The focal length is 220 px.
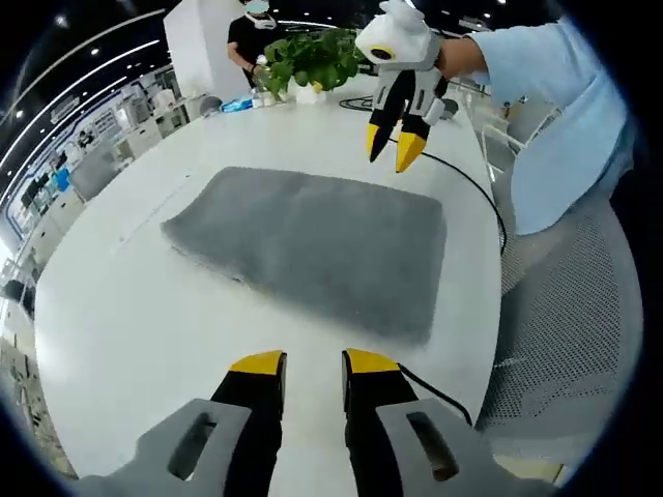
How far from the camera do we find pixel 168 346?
17.7 cm

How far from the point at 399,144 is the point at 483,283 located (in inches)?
7.23

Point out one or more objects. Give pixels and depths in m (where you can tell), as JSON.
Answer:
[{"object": "black cable", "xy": [481, 186]}, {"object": "grey mesh chair", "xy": [565, 321]}, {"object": "grey towel", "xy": [311, 249], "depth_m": 0.239}, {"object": "standing person", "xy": [250, 31]}, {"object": "potted plant", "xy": [311, 62]}, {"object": "white table", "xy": [124, 321]}]

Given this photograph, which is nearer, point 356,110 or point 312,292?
point 312,292

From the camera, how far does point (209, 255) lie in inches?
9.38

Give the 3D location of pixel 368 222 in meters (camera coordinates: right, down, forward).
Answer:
(0.052, -0.035, 0.252)

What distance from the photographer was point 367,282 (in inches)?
8.32

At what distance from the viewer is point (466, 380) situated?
0.14 m

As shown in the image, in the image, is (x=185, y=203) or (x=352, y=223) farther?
(x=185, y=203)

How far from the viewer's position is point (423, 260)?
0.22 m

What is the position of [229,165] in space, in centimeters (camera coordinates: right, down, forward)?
(-19.4, -17.9, 40.0)

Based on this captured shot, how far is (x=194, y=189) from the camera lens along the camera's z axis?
0.36 meters

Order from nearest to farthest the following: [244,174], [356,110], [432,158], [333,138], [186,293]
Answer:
1. [186,293]
2. [244,174]
3. [432,158]
4. [333,138]
5. [356,110]

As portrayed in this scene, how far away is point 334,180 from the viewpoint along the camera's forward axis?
0.29 metres

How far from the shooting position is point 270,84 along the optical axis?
22.25 inches

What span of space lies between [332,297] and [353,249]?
6.0 cm

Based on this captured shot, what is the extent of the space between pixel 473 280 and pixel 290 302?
0.663 feet

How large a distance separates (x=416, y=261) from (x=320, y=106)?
659mm
